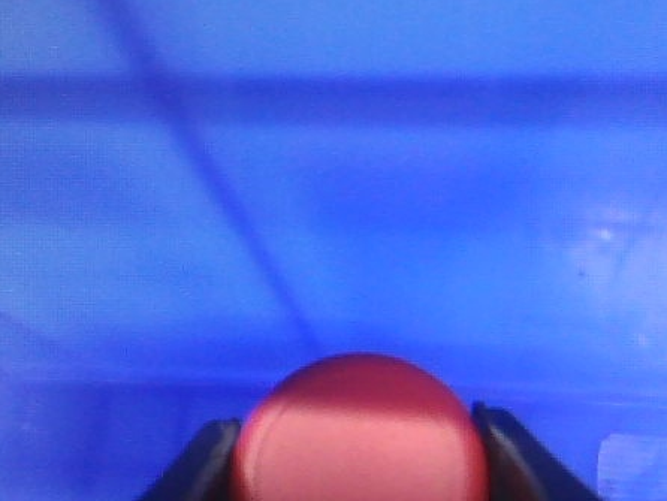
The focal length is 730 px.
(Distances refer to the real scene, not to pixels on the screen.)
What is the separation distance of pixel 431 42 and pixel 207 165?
0.093ft

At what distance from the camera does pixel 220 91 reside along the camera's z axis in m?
0.067

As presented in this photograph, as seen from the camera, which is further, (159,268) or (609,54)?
(159,268)

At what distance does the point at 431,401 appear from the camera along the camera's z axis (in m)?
0.093

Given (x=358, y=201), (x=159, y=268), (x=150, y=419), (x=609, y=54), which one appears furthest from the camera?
(x=150, y=419)

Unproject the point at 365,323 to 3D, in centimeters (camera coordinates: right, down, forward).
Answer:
(0.5, 1.2, 11.9)

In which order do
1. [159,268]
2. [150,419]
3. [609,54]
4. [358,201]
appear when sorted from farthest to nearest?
[150,419] > [159,268] > [358,201] > [609,54]

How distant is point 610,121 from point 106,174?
5.4 centimetres

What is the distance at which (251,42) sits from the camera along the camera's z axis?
0.063 metres

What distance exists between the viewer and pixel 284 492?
0.088 meters

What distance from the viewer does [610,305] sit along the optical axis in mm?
104

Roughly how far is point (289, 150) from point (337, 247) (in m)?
0.022

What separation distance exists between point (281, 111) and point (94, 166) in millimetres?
28

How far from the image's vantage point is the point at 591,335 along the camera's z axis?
11.6 centimetres

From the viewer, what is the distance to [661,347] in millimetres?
119

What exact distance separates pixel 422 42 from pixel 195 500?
59 mm

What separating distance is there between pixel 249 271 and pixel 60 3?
0.175 feet

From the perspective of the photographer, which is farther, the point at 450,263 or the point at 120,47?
the point at 450,263

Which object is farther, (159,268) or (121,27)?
(159,268)

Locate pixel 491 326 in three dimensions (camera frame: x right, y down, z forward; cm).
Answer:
(2.5, 1.2, 11.5)

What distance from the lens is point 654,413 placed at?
0.162m

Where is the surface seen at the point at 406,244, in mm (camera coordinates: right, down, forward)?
(9, -1, 91)

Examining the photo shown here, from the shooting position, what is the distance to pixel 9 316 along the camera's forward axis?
0.532ft
